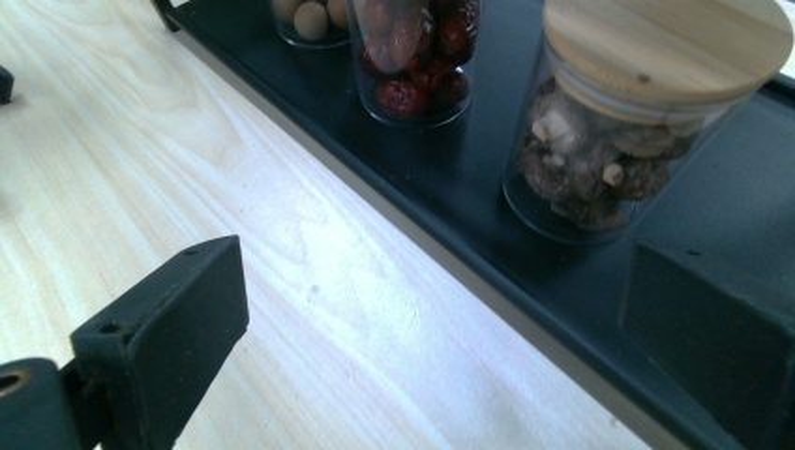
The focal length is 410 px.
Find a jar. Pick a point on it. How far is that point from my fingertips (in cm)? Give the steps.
Where the fingertips would meet: at (428, 256), depth ≈ 11.2 cm
Jar: at (413, 34), depth ≈ 17.7 cm
Ahead = object depth - fingertip depth = 17.7 - 11.2 = 6.5 cm
Right of the fingertips ≈ -0.1 cm
Down from the fingertips ≈ -9.2 cm
Straight-line distance = sqrt(ahead^2 + right^2 + down^2) = sqrt(6.5^2 + (-0.1)^2 + (-9.2)^2) = 11.3 cm
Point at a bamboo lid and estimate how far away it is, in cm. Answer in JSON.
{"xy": [670, 51], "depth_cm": 11.2}
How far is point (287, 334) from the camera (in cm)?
17.0
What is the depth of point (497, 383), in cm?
15.7
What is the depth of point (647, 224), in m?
0.181
